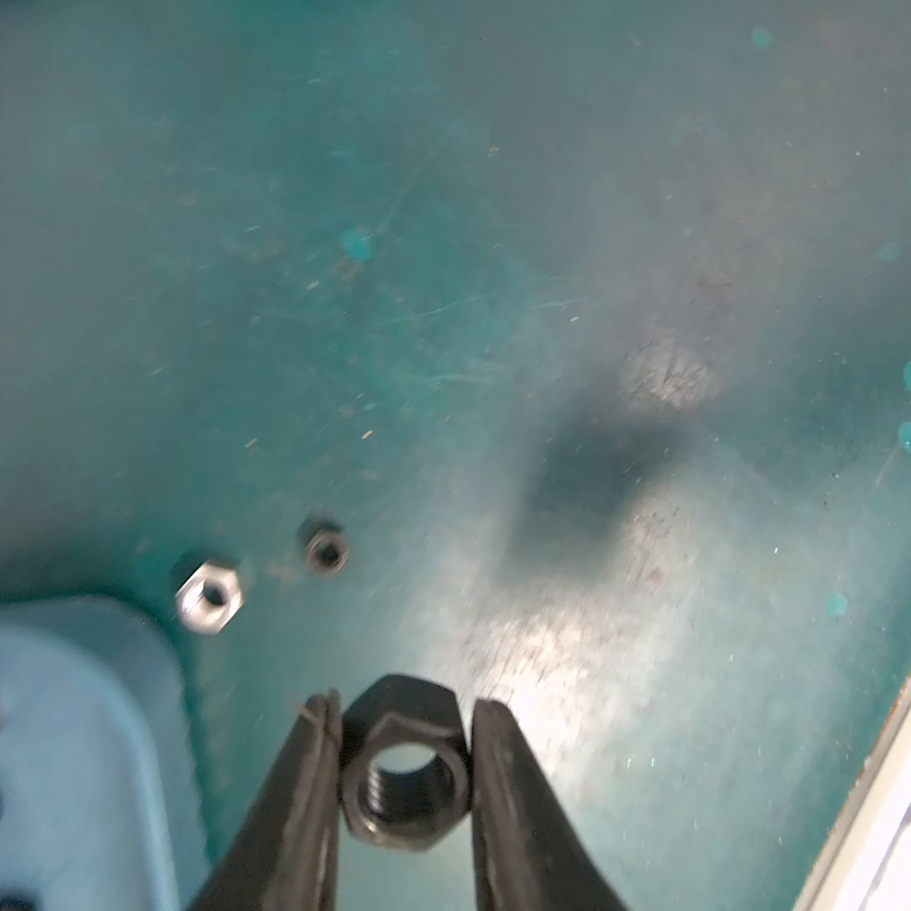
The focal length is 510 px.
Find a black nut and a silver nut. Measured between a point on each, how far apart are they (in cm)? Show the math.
Black nut: at (404, 808), depth: about 9.0 cm
Silver nut: at (212, 599), depth: about 21.9 cm
Offset in the image plane: about 8.4 cm
Depth offset = 21.9 - 9.0 = 12.9 cm
Total distance = sqrt(offset in the image plane^2 + depth offset^2) = sqrt(8.4^2 + 12.9^2) = 15.4 cm
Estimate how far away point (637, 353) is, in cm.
23.5
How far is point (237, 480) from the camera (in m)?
0.22
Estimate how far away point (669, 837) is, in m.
0.25
